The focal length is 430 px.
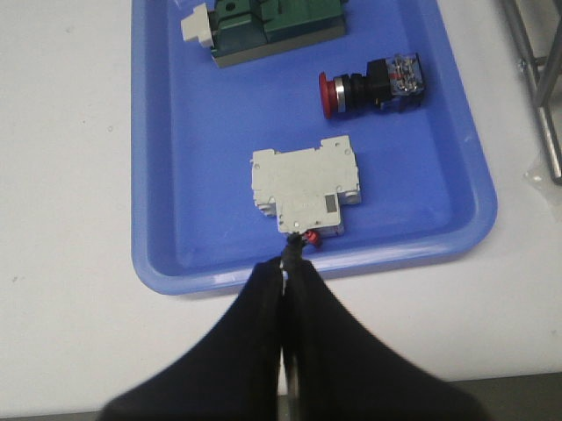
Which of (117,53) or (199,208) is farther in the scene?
(117,53)

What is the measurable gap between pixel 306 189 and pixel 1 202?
0.988 ft

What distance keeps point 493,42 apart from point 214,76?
0.238m

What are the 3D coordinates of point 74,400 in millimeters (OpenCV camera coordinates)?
(-161, 162, 336)

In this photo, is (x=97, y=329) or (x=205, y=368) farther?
(x=97, y=329)

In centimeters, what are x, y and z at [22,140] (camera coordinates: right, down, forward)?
(-25.5, -5.0, 42.7)

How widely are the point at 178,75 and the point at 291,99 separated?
0.375 ft

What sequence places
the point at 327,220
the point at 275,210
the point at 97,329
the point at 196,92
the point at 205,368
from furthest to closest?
1. the point at 196,92
2. the point at 97,329
3. the point at 275,210
4. the point at 327,220
5. the point at 205,368

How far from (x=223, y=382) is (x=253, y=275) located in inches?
1.86

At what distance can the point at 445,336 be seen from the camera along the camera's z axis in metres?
0.291

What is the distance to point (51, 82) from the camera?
17.39 inches

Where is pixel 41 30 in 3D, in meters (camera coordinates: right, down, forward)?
(-0.259, -0.174, 0.468)

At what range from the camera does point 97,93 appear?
0.424 m

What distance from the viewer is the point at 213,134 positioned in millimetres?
376

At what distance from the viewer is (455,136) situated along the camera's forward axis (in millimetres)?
303

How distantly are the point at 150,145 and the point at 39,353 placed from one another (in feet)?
0.632

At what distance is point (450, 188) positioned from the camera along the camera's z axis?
1.023ft

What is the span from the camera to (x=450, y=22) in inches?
14.36

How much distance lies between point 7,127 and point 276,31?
289 mm

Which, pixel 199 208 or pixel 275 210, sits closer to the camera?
pixel 275 210

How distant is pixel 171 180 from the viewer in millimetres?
368

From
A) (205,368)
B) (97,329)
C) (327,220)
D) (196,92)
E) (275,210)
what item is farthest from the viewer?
(196,92)

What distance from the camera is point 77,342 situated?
1.148ft
